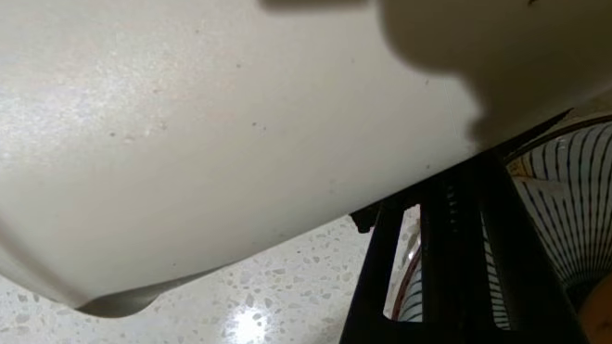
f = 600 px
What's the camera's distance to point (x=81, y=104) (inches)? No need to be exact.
Roughly 2 inches.
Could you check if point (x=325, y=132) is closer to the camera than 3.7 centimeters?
No.
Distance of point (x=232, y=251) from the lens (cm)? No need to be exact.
It's roughly 7 centimeters from the lens.
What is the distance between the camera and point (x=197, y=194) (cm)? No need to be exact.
About 6 centimeters from the camera.
